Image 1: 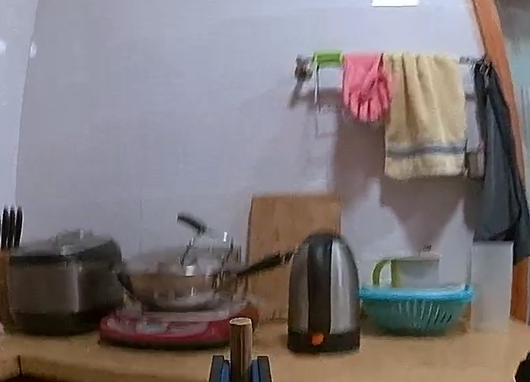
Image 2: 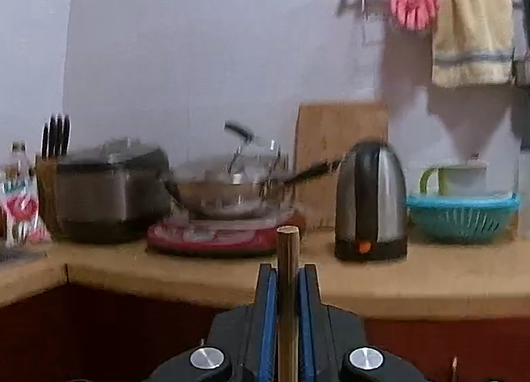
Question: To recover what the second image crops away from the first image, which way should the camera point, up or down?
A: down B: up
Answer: B

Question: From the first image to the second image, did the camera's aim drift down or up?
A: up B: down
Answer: B

